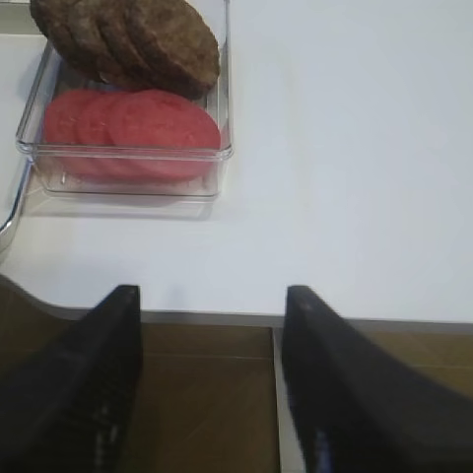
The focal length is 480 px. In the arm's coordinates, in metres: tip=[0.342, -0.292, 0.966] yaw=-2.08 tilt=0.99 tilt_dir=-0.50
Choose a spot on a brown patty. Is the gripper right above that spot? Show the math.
Brown patty: at (171, 38)
Where the gripper would land: (216, 439)
Error right in the picture: about -0.033 m
Error up in the picture: about 0.264 m
Picture right, in the arm's axes = (cos(yaw), sin(yaw)) = (cos(-2.08), sin(-2.08)) = (-0.487, -0.873)
Picture up, in the arm's axes = (-sin(yaw), cos(yaw)) = (0.873, -0.487)
Move = error right * picture right + error up * picture up = -0.033 * (-0.487, -0.873) + 0.264 * (0.873, -0.487) = (0.247, -0.100) m
Goal = tip + move = (0.342, -0.292) + (0.247, -0.100) = (0.589, -0.392) m
Length of the move = sqrt(0.247^2 + (-0.100)^2) = 0.266 m
Lined up (within 0.02 m)? 0.266 >= 0.02, so no
